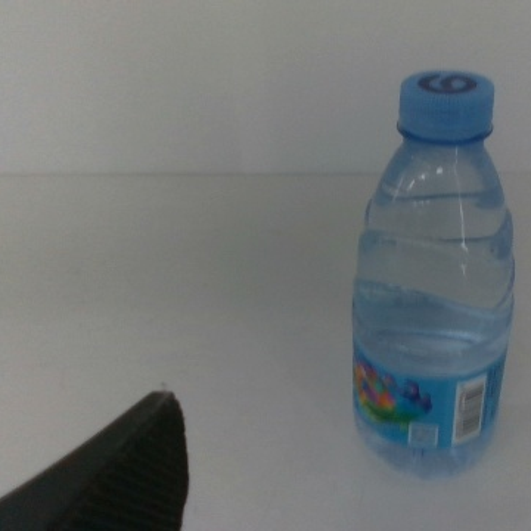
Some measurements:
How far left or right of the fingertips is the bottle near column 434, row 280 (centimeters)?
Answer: 2.4 cm right.
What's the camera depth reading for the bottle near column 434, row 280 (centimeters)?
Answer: 24.9 cm.
